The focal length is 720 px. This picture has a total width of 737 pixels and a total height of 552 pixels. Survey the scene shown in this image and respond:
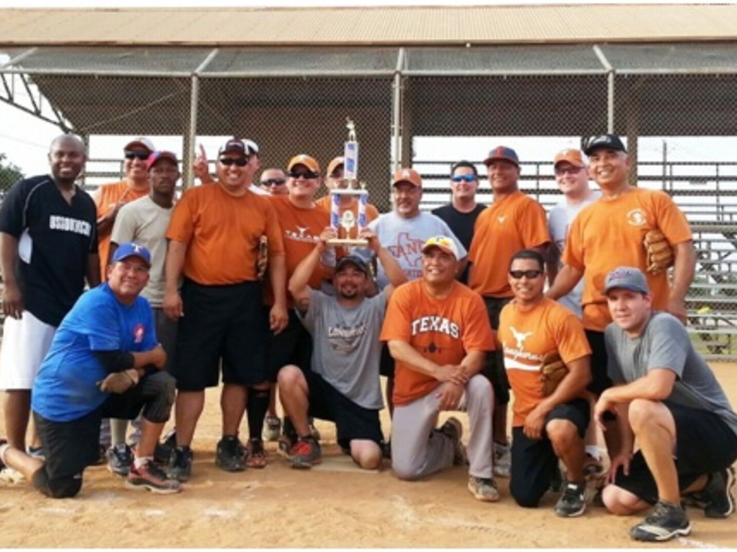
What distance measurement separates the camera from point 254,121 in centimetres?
1617

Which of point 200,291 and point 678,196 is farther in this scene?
point 678,196

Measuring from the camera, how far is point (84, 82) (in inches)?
537

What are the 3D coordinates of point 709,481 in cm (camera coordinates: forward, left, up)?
(382, -178, -108)

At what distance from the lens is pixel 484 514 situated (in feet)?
12.3

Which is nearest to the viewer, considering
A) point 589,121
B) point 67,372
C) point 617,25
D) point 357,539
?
point 357,539

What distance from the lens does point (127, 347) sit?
4.02m

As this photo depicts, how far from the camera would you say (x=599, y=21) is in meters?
13.3

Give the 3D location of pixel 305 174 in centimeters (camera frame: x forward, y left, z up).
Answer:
(476, 41, 67)

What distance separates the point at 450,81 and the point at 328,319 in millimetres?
9512

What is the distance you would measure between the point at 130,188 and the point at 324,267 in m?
1.48

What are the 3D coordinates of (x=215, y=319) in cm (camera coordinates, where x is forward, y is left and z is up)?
(438, 93, -27)

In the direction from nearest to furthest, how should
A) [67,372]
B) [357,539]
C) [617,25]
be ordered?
1. [357,539]
2. [67,372]
3. [617,25]

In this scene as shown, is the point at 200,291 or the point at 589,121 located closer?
the point at 200,291

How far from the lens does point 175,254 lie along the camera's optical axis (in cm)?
433

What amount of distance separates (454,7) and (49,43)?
8302 millimetres

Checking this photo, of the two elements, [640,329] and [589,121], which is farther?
[589,121]

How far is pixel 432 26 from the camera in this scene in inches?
516

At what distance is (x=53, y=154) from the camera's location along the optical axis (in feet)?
14.1

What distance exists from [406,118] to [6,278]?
10.9m

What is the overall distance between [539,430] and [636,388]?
0.59 meters

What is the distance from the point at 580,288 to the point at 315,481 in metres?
2.15

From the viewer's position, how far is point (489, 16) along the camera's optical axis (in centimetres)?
1466
